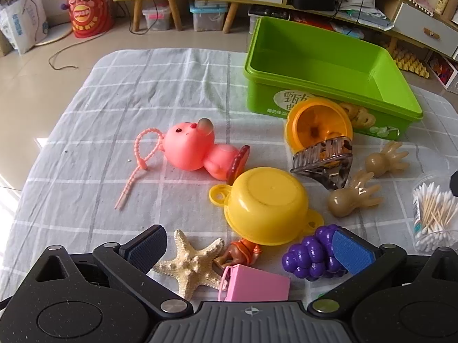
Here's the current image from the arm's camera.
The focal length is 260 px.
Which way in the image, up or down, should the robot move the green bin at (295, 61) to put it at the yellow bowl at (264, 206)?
down

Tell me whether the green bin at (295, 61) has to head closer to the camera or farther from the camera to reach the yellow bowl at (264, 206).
closer

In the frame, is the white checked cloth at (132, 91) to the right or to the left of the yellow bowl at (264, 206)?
left

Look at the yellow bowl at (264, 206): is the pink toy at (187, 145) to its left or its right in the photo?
left

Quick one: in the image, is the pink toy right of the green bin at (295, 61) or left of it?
left

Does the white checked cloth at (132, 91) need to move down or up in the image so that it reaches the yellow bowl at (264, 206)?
down

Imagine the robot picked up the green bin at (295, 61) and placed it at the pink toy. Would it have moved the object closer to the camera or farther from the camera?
closer

